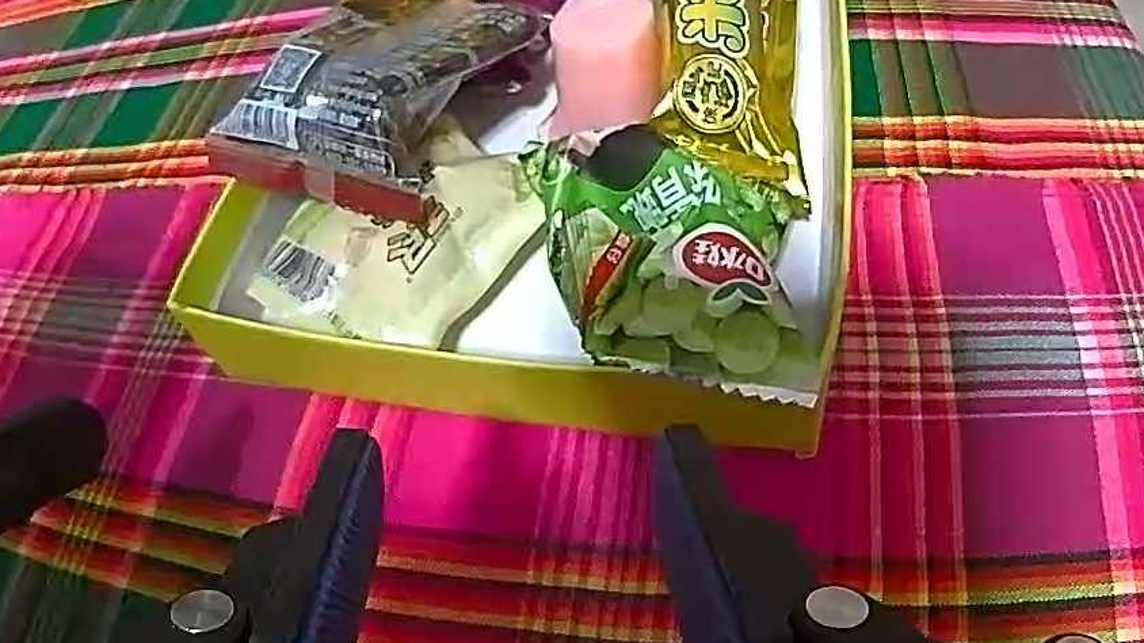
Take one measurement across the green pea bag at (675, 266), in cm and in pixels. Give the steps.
True size ≈ 4.4 cm
Edge pixels: (560, 293), (781, 243)
Size in the image = √((781 − 560)² + (293 − 243)²) = 227 px
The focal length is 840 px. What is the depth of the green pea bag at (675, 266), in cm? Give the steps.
Distance = focal length × true size ÷ size in the image = 840 × 4.4 ÷ 227 = 16.3 cm
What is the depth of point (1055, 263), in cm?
17.7
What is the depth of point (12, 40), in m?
0.406
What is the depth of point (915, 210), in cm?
19.8
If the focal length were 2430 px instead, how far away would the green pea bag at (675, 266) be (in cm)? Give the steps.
Distance = focal length × true size ÷ size in the image = 2430 × 4.4 ÷ 227 = 47.1 cm
